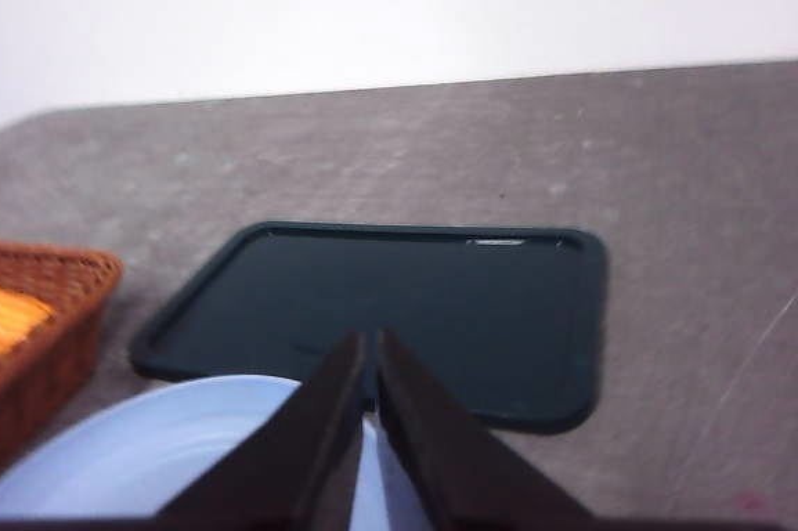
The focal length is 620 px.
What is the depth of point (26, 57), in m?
0.966
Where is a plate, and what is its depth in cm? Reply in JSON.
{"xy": [123, 462], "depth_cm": 30.0}
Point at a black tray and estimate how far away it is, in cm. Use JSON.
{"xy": [498, 306], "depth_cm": 34.9}
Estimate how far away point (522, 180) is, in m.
0.490
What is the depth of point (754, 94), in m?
0.558
